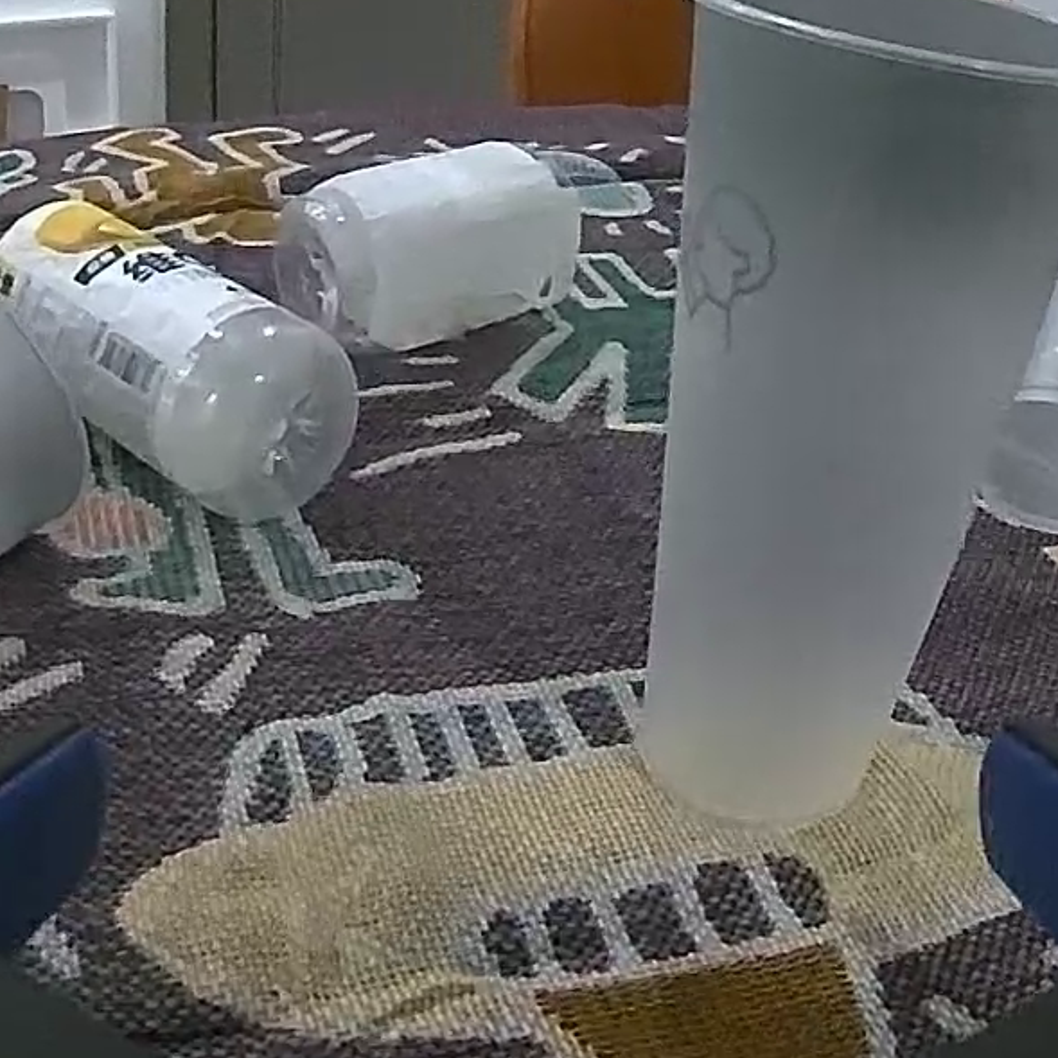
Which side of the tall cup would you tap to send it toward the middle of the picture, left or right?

right

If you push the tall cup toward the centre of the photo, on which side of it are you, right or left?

right

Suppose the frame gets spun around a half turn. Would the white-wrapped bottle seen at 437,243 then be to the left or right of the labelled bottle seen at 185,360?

left

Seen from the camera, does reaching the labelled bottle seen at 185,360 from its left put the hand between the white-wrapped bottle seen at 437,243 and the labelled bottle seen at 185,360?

no

